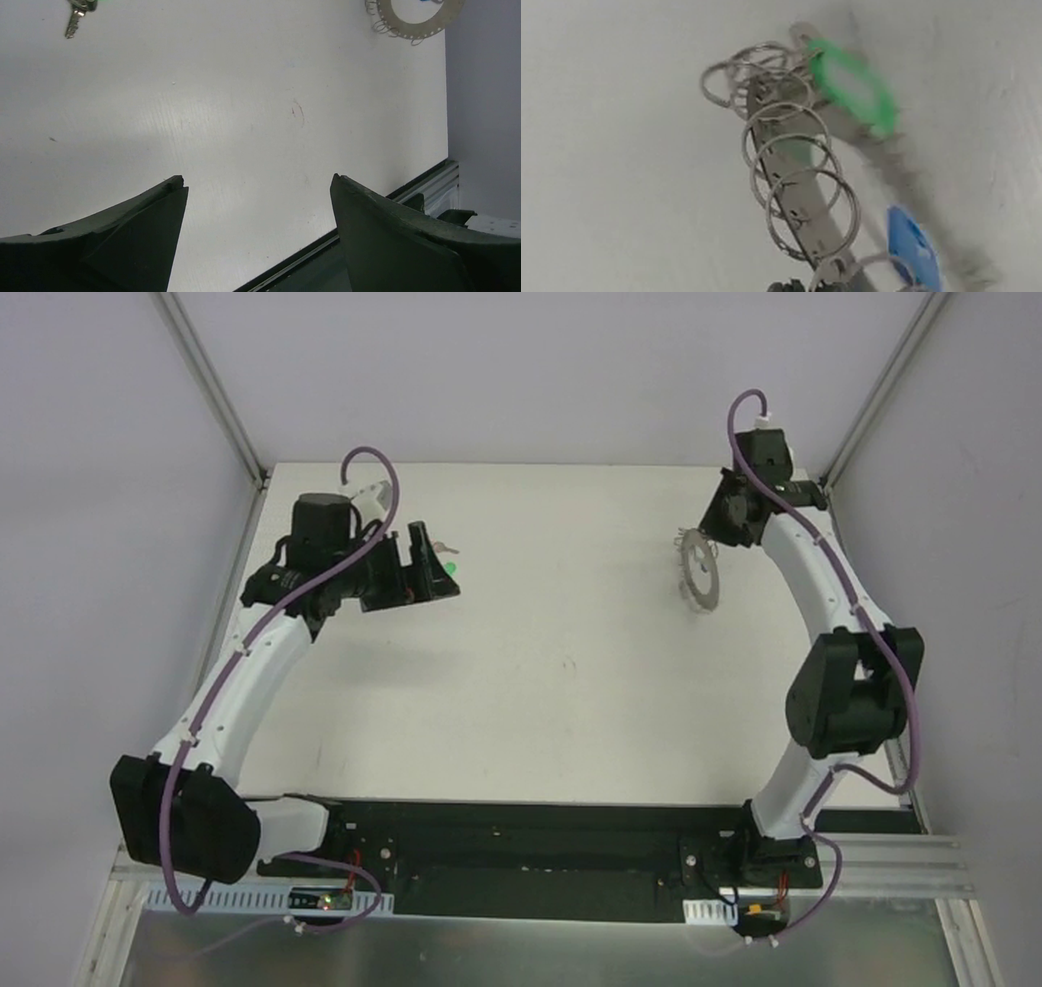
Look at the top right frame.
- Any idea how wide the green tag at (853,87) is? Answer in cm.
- Around 2 centimeters, I'd say.
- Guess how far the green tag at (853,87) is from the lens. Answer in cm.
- Maybe 31 centimeters.
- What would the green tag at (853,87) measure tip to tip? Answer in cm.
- close to 5 centimeters
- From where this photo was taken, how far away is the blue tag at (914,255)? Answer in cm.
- 32 centimeters.
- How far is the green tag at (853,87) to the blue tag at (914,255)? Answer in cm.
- About 8 centimeters.
